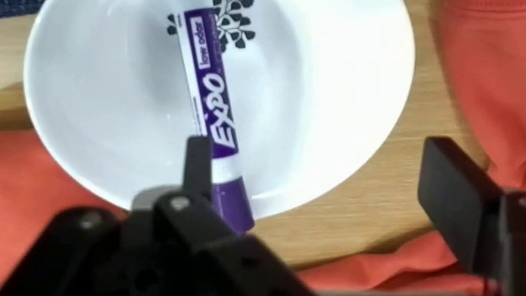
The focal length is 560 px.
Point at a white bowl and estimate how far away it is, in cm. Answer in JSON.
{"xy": [319, 56], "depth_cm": 26.3}
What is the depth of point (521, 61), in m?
0.267
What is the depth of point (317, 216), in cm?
36.8
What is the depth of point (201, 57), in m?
0.238
